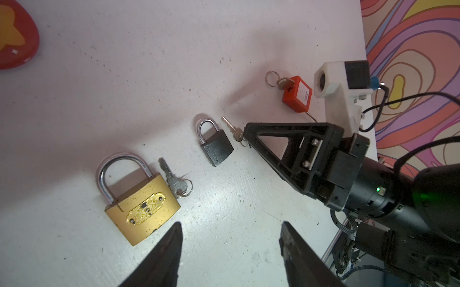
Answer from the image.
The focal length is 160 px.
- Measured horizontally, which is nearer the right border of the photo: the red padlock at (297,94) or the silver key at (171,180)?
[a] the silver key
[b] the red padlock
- [b]
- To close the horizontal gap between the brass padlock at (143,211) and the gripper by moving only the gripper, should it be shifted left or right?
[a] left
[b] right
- [a]
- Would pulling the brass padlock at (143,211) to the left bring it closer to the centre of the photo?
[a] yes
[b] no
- [b]
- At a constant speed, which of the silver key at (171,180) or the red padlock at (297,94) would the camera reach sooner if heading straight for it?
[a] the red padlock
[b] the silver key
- [b]
